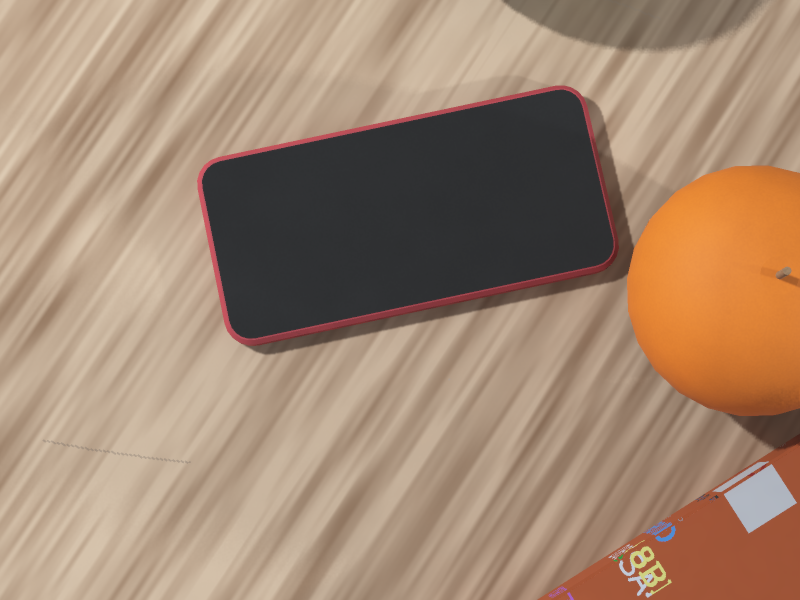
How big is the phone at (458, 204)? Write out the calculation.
Actual span ≈ 14.2 cm
Endpoints: (211, 257), (602, 174)
Span in the image = √((602 − 211)² + (257 − 174)²) = 400 px
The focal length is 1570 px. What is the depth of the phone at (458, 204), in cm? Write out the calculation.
Distance from the camera = focal length × actual span ÷ span in the image = 1570 × 14.2 ÷ 400 = 55.7 cm
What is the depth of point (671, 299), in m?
0.494
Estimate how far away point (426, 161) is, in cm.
55.7
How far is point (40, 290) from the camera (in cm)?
56.2
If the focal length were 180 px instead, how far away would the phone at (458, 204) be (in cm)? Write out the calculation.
Distance from the camera = focal length × actual span ÷ span in the image = 180 × 14.2 ÷ 400 = 6.4 cm
